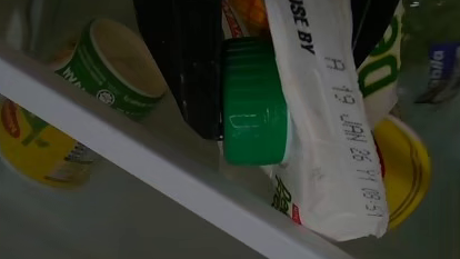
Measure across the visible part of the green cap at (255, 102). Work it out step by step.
Real size ≈ 2.5 cm
Opposite edges: (254, 38), (256, 164)
Size in the image = √((256 − 254)² + (164 − 38)²) = 126 px
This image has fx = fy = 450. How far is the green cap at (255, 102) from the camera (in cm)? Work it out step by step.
Depth = focal length × real size ÷ size in the image = 450 × 2.5 ÷ 126 = 8.9 cm
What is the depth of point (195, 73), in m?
0.08
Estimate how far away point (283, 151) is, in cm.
8.9
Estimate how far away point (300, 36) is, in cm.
7.1
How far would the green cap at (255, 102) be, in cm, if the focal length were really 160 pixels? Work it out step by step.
Depth = focal length × real size ÷ size in the image = 160 × 2.5 ÷ 126 = 3.2 cm
